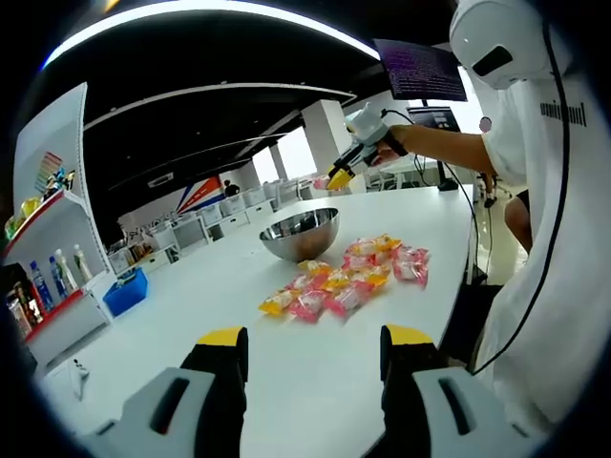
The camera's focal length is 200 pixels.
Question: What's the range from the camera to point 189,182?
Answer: 5569mm

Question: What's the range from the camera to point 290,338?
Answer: 247mm

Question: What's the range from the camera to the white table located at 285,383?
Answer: 175mm

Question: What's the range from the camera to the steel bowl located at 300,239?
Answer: 391mm

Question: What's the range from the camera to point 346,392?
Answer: 148mm

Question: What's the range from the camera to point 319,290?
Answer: 307mm

